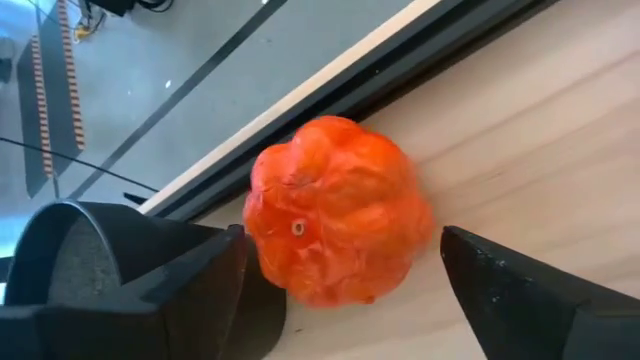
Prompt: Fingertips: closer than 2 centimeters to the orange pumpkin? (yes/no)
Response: Yes.

